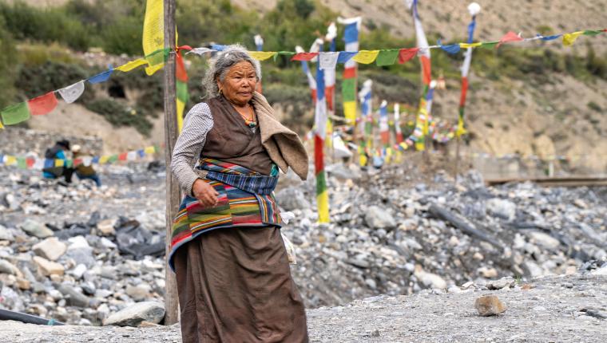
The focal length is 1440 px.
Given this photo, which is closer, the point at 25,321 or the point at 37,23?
the point at 25,321

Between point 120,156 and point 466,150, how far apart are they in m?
35.1

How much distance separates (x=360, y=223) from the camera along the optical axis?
64.4 ft

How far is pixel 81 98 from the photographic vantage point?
167 ft

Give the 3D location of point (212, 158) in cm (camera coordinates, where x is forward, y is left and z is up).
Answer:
(654, 42, 6)

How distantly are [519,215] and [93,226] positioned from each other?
9190mm

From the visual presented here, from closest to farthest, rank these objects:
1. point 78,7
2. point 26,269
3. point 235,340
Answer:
point 235,340, point 26,269, point 78,7

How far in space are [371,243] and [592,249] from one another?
166 inches

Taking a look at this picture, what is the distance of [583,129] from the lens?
234 ft

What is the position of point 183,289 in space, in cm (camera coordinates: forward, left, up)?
(651, 54, -54)

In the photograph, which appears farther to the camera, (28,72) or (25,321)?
(28,72)

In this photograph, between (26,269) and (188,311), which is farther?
(26,269)

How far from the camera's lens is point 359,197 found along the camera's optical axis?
23.2 meters

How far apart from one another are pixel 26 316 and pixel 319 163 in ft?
20.3

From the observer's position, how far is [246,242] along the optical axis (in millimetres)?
6328

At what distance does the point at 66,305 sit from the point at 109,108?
39.0 m

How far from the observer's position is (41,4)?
73.9 metres

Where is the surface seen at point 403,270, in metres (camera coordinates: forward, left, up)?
(17.03, -1.19, -1.17)

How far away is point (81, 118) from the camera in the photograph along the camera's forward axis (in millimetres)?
48531

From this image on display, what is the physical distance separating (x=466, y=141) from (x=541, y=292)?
52.1 m

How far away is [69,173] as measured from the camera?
1058 inches

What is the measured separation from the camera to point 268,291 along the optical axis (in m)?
6.28

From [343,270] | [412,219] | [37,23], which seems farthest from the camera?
[37,23]
